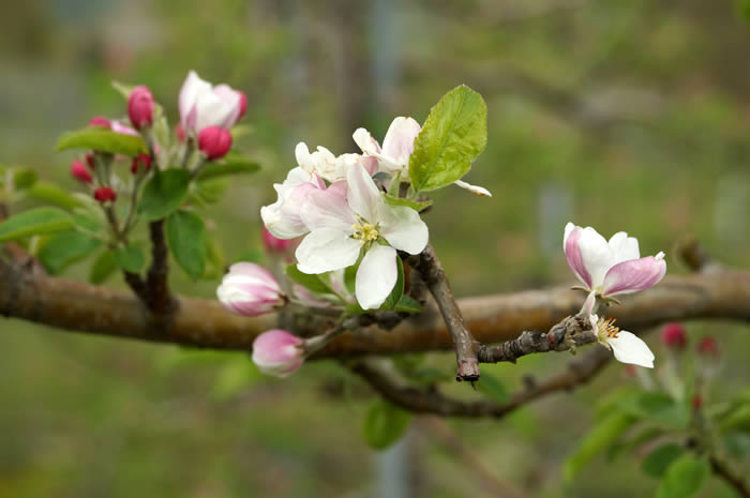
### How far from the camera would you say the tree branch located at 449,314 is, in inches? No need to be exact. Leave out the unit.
13

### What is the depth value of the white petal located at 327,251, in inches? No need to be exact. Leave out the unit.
14

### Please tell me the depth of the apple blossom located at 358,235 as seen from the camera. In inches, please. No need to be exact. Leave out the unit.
13

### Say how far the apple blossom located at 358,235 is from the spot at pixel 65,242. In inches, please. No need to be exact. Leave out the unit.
8

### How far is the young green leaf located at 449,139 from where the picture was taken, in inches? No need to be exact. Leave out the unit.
14

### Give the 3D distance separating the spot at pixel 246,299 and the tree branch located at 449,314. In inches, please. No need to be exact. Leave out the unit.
4

